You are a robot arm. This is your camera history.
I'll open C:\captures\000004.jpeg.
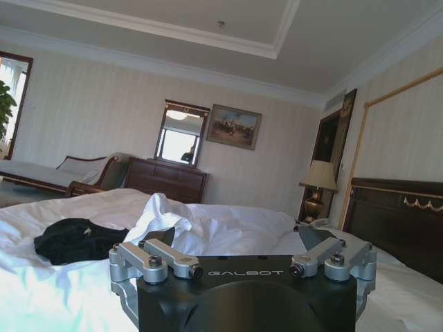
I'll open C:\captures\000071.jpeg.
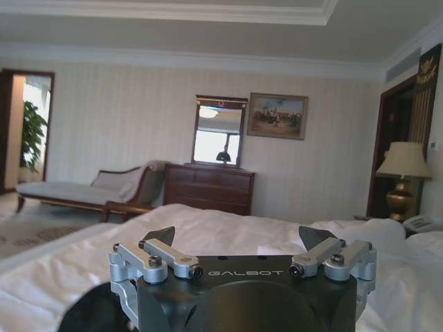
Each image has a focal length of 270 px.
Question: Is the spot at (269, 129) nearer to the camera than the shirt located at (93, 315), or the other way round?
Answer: shirt located at (93, 315)

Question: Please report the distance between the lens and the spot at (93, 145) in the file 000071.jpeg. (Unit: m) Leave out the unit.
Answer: 3.99

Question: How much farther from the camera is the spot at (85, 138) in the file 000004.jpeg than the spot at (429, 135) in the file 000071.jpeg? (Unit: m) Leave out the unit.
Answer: 1.87

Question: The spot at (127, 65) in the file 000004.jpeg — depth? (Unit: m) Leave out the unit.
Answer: 4.25

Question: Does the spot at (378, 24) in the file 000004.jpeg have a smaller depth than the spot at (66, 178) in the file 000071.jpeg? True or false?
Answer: True.

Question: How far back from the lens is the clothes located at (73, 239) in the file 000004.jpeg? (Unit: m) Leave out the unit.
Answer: 0.91

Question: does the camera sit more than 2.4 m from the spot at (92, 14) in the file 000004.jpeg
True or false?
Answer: True.

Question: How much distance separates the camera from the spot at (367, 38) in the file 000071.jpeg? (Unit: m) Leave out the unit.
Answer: 2.89

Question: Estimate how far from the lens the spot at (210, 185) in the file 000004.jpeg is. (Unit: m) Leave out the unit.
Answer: 4.25

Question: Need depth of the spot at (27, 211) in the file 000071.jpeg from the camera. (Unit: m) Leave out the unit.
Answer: 3.52

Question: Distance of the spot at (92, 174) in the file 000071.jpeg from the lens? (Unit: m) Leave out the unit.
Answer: 4.00

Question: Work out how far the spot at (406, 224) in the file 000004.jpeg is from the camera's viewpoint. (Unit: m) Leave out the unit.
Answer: 1.73

